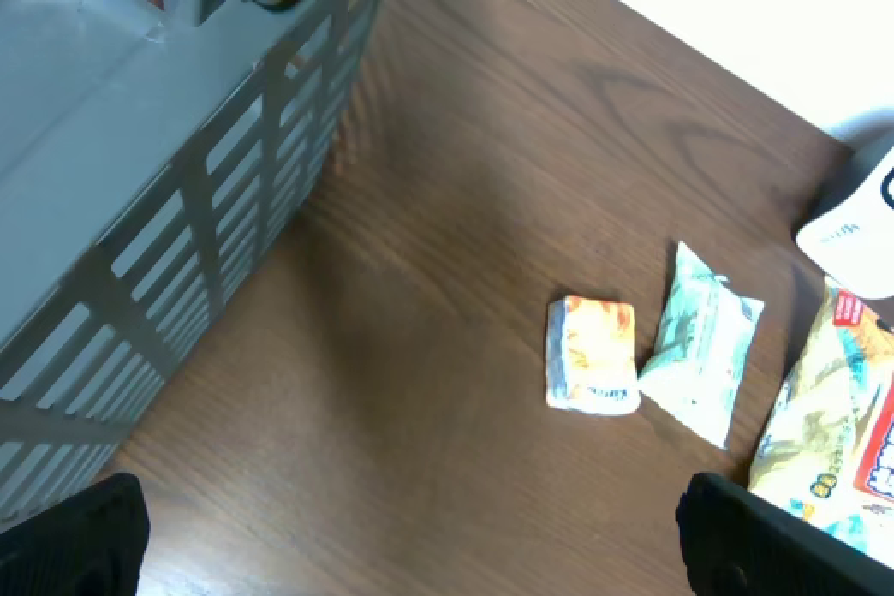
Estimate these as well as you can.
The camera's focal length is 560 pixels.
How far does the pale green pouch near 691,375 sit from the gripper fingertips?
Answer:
The pale green pouch near 691,375 is 12.9 in away.
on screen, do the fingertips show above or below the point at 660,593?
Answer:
In the shot, the fingertips are above the point at 660,593.
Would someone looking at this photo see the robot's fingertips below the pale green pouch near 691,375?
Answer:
Yes.
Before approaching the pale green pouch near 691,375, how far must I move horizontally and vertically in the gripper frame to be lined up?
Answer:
Shift 7.3 in to the right and 5.0 in down.
